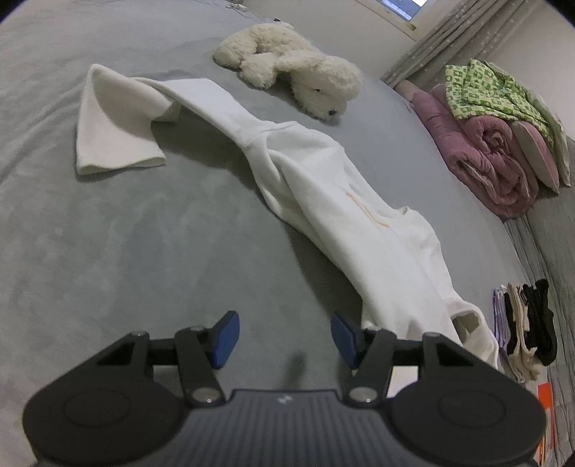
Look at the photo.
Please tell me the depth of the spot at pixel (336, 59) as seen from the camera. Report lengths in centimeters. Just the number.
35
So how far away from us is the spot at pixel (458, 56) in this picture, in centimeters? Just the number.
137
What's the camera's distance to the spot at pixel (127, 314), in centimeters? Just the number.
14
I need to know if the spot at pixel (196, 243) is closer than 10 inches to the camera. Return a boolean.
true
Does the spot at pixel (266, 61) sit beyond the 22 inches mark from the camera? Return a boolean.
false
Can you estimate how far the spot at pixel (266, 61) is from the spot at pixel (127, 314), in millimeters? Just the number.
414
